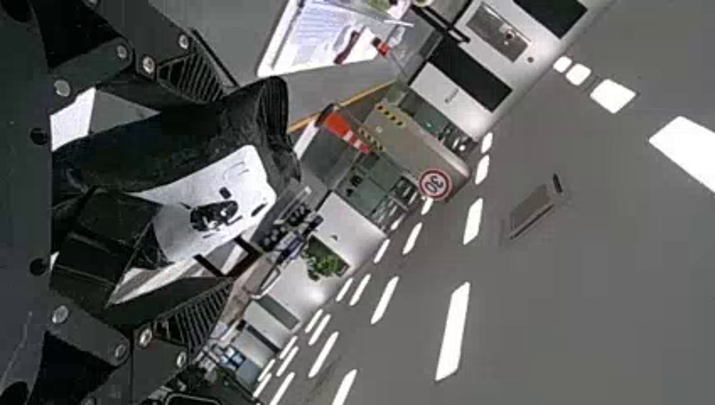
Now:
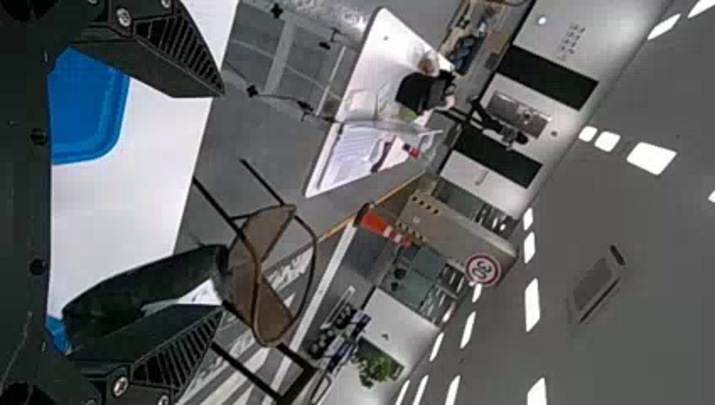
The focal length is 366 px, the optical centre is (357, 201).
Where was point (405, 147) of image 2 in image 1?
[374, 42]
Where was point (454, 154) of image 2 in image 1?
[428, 66]
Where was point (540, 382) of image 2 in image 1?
[465, 285]
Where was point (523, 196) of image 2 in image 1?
[487, 120]
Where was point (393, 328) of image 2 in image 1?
[344, 230]
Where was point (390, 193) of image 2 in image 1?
[356, 97]
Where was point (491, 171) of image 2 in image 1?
[461, 90]
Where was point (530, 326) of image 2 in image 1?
[467, 240]
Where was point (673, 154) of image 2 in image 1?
[632, 94]
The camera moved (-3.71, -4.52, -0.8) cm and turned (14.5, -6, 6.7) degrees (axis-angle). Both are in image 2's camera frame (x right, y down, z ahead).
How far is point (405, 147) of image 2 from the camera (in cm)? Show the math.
Match in image 1: (374, 42)
Lens distortion: small
Without the rotation = (374, 42) rotated by (-14.5, 6, -6.7) degrees = (398, 139)
Parallax in y = 139 - 147 = -8 px, too small to triangulate
Estimated depth ≈ 196.2 cm
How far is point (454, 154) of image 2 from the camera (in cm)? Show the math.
Match in image 1: (428, 66)
Lens distortion: small
Without the rotation = (428, 66) rotated by (-14.5, 6, -6.7) degrees = (453, 153)
Parallax in x = 453 - 454 = -1 px, too small to triangulate
Estimated depth ≈ 974.2 cm
